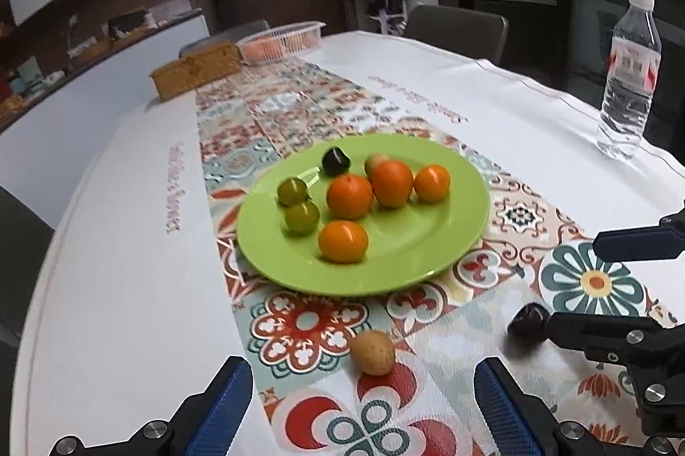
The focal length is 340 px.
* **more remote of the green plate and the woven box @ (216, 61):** the woven box
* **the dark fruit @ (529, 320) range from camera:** 0.19 m
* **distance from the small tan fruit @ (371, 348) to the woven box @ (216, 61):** 0.94 m
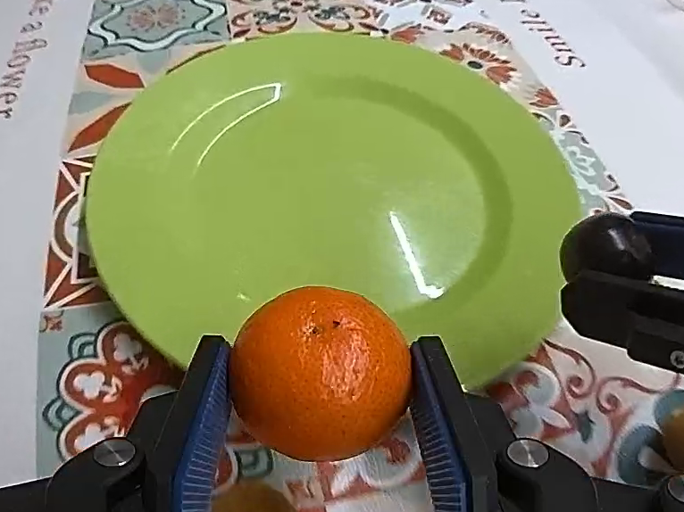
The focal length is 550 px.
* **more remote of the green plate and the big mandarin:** the green plate
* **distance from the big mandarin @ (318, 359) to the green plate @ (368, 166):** 0.17 m
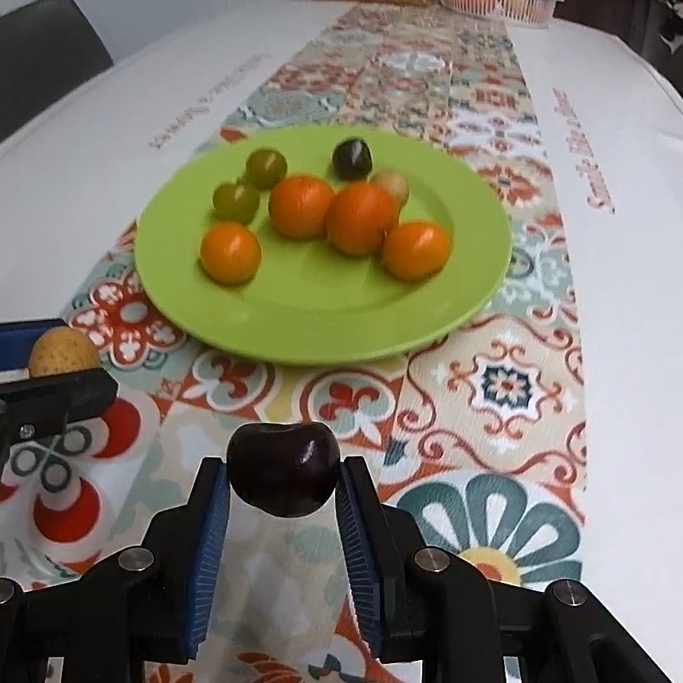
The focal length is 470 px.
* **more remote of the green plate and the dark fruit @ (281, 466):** the green plate
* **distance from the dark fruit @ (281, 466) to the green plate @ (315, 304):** 0.14 m
